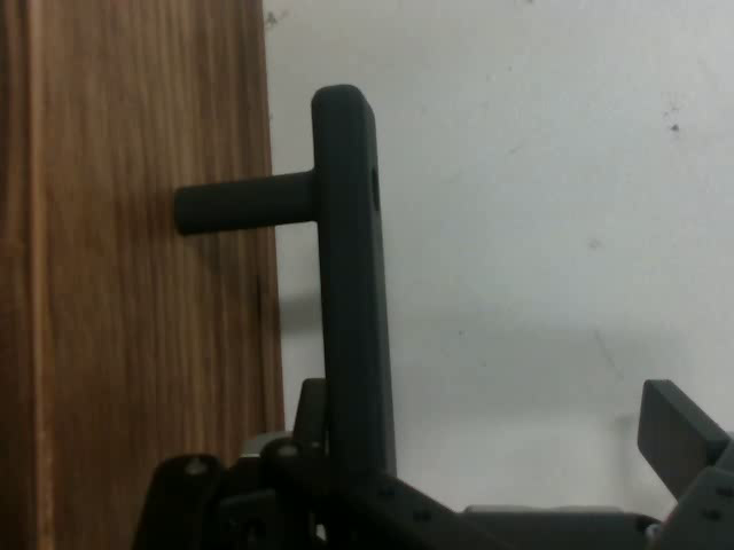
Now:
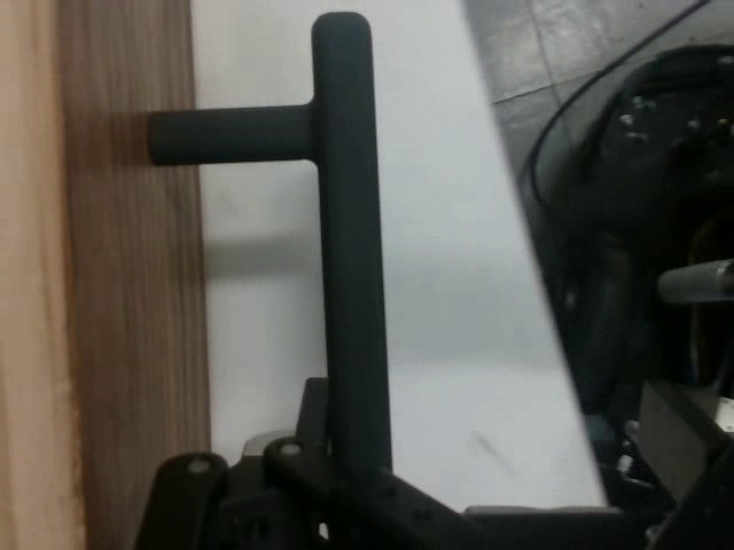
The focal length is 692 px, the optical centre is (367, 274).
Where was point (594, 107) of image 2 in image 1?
out of view
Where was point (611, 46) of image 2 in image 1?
out of view
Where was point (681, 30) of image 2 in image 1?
out of view
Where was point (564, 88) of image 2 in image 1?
out of view
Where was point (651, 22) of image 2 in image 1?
out of view
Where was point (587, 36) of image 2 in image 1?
out of view
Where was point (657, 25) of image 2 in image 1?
out of view
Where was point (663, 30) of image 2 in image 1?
out of view
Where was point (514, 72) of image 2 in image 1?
out of view
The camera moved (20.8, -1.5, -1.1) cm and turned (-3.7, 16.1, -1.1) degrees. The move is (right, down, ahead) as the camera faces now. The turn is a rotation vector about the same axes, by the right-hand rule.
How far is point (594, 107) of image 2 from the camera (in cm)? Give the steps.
In image 1: out of view, so can't triangulate
Depth by eye ≈ 99.8 cm
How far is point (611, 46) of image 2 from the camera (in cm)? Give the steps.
In image 1: out of view, so can't triangulate
Depth by eye ≈ 101.5 cm
